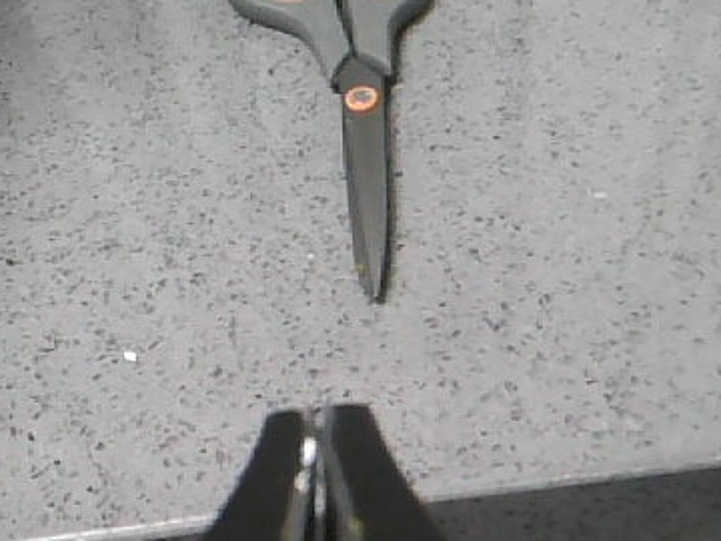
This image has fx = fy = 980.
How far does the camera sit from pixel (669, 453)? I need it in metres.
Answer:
0.241 m
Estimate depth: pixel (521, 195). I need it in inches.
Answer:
11.8 in
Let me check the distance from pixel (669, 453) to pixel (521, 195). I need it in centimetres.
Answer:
9.2 cm
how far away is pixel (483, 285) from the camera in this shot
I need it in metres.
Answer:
0.278 m
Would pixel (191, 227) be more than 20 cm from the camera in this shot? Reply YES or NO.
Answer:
YES
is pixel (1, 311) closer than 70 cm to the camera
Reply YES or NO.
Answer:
YES
